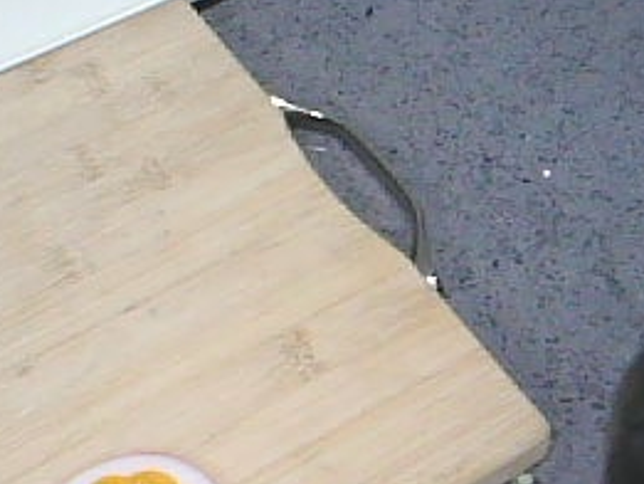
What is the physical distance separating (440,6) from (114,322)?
19.8 cm

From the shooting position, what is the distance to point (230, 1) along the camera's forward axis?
1.651 feet

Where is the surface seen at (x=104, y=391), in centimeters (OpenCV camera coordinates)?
(-6.6, 4.6, 36.9)

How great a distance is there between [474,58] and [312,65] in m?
0.063

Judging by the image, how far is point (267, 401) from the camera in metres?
0.363

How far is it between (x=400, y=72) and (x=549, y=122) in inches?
2.41

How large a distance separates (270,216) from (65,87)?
0.341ft

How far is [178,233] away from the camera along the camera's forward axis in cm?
40.6

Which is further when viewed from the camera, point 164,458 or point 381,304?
point 381,304

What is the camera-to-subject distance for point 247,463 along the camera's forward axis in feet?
1.151

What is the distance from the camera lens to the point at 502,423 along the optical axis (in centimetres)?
35.3

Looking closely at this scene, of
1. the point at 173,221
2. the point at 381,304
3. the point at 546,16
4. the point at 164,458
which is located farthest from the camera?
the point at 546,16

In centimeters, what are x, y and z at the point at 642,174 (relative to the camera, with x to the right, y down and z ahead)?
(11.3, -2.4, 42.8)

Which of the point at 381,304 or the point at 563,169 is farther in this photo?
the point at 563,169

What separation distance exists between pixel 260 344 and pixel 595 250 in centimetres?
11.9

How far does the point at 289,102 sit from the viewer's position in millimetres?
463

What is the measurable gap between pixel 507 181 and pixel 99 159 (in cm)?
14.5

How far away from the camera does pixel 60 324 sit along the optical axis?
0.386 m

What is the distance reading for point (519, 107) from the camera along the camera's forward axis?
1.485ft

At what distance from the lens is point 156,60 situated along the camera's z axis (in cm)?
46.0

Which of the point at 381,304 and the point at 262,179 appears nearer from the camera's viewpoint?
the point at 381,304

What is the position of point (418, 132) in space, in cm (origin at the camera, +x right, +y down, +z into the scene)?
(3.6, -4.1, 44.8)

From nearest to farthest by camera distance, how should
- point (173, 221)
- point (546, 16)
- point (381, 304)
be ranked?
point (381, 304) < point (173, 221) < point (546, 16)
